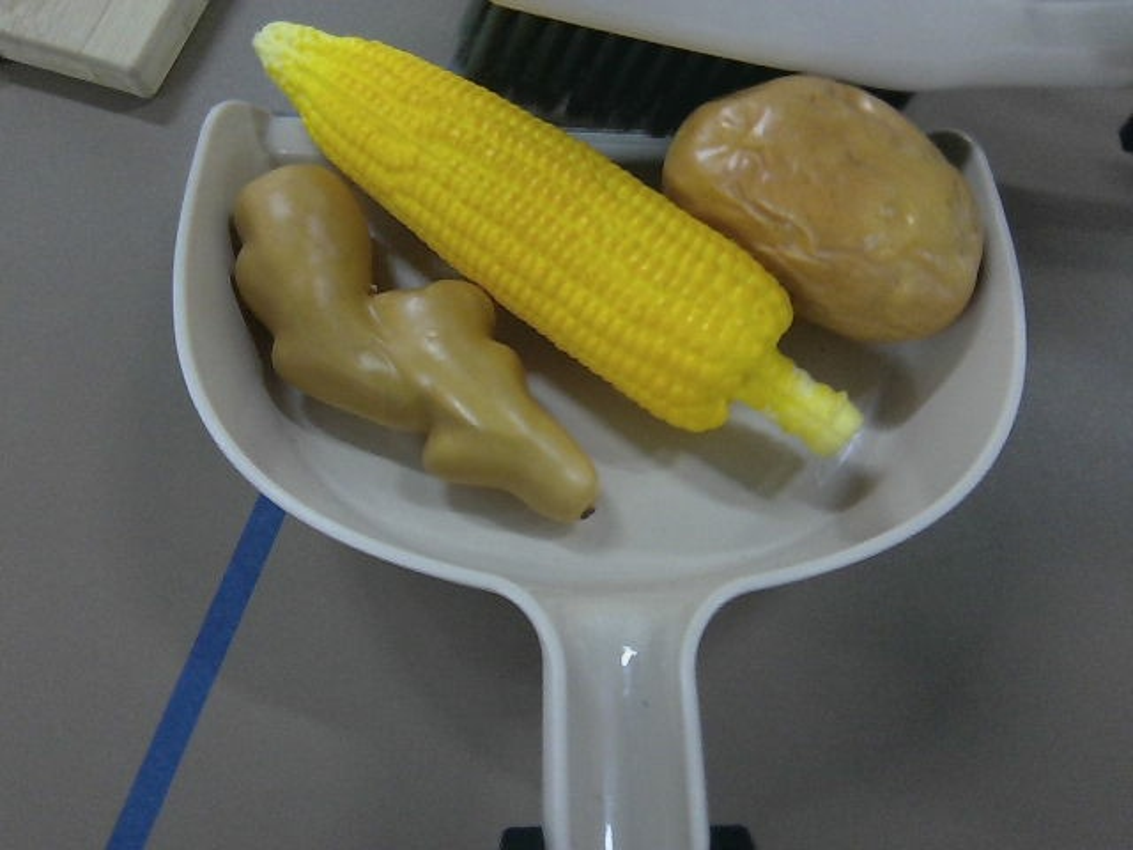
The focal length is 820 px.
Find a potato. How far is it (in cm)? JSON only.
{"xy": [804, 167], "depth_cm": 19.5}
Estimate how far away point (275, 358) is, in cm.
21.7
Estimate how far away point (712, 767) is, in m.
0.228
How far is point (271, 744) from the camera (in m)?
0.230
